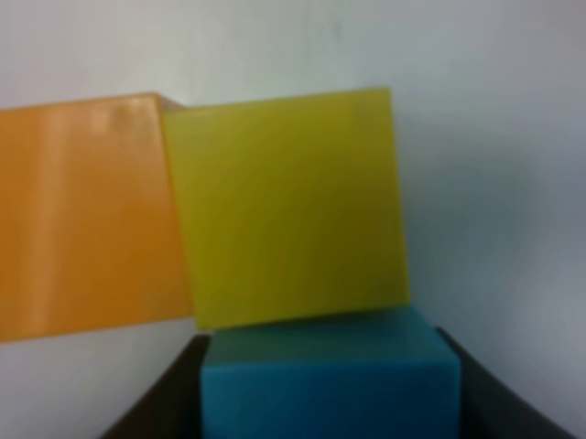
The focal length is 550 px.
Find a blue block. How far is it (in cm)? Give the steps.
Pixel: (330, 388)
Endpoints: (200, 373), (461, 373)
Size in pixels = 461 - 200 = 261 px
Real size ~ 4.2 cm
Depth = focal length * real size / size in pixels = 550 * 4.2 / 261 = 8.9 cm
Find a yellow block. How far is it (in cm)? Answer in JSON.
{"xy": [288, 207], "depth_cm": 9.5}
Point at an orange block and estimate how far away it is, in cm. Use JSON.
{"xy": [88, 220], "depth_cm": 9.8}
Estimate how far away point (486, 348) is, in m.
0.147
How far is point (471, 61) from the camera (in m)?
0.139
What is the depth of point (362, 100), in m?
0.093
